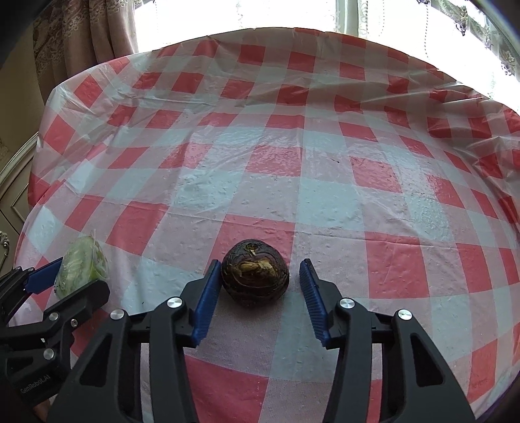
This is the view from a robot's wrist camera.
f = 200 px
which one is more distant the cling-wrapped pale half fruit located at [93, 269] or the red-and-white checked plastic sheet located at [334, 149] The red-and-white checked plastic sheet.
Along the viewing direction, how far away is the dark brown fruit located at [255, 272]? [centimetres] 10.5 centimetres.
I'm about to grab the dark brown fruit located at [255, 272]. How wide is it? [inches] 1.6 inches.
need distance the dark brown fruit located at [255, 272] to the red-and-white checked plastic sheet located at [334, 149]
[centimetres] 18.8 centimetres.
